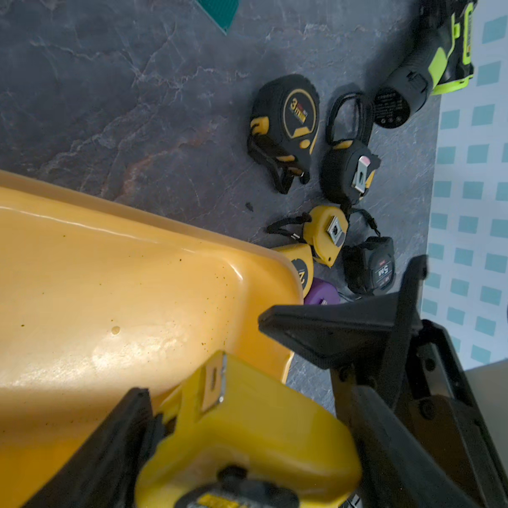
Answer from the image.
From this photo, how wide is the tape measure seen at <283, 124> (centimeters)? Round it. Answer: It measures about 6 cm.
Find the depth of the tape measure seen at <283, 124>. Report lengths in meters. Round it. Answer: 0.23 m, roughly.
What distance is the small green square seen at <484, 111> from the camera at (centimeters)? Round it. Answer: 50 cm, roughly.
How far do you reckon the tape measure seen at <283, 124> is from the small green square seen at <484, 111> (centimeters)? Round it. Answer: approx 49 cm
